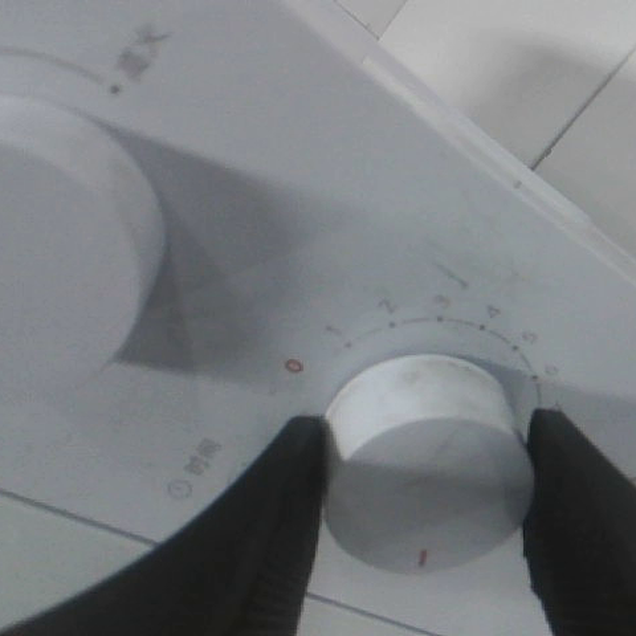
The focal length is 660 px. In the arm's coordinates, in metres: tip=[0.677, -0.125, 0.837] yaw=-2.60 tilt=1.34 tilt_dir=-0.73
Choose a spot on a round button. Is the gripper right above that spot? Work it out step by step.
Round button: at (78, 235)
Where the gripper would land: (417, 463)
Offset right in the image ≈ 0.014 m, ignoring height (the point only appears left of the landing spot because of the viewpoint)
Offset up in the image ≈ -0.002 m
Image right, in the arm's axes = (cos(yaw), sin(yaw)) = (cos(-2.60), sin(-2.60)) = (-0.857, -0.516)
Image up, in the arm's axes = (-sin(yaw), cos(yaw)) = (0.516, -0.857)
Move = offset right × image right + offset up × image up = 0.014 × (-0.857, -0.516) + (-0.002) × (0.516, -0.857) = (-0.013, -0.006) m
Goal = tip + move = (0.677, -0.125) + (-0.013, -0.006) = (0.664, -0.131) m
Length of the move = √((-0.013)² + (-0.006)²) = 0.014 m
Lined up (within 0.02 m)? 0.014 < 0.02, so yes
